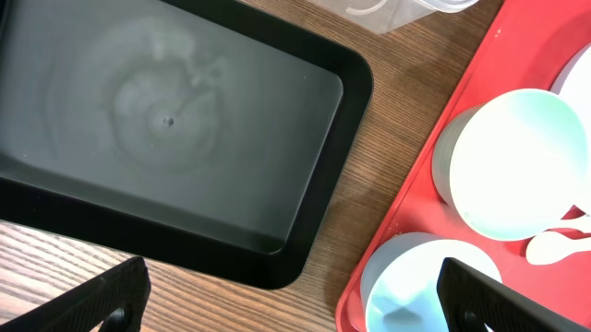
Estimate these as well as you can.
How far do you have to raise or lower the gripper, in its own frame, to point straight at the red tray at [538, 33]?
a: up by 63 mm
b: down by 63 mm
a
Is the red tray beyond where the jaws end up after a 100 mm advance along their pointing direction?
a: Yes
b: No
a
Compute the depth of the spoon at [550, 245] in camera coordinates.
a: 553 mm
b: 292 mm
b
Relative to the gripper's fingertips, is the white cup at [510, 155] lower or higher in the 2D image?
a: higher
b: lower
a
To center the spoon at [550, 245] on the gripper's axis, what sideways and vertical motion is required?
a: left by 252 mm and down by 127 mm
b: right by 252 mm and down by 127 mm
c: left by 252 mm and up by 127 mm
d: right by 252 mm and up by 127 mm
b
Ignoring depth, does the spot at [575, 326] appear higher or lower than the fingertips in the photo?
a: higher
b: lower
b
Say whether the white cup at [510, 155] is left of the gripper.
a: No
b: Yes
a
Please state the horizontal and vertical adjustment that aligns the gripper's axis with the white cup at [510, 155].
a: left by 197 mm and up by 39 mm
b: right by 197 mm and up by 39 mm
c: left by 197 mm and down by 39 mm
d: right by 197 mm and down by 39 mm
d
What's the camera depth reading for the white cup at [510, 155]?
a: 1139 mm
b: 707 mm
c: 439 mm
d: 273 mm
d
